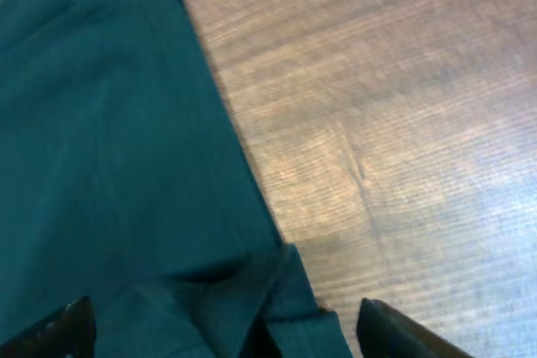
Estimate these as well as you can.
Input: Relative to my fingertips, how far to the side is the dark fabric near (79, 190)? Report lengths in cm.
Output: 8.6 cm left.
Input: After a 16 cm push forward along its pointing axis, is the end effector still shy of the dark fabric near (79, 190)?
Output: Nope.
